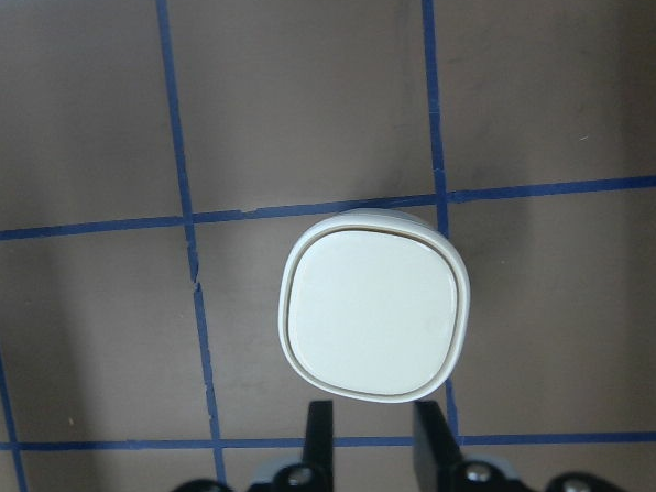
How far from the spot at (x=24, y=382) is the spot at (x=490, y=127) (cm)? Digits only. Answer: 54.6
What's the range from the camera to the spot at (x=198, y=375) (cm)? Digits only. Answer: 52.4
Is the spot at (x=490, y=127) or the spot at (x=444, y=472) the nearer one? Answer: spot at (x=444, y=472)
How far off is the spot at (x=207, y=316) from whoever took this picture (cm)? Digits only. Answer: 51.1
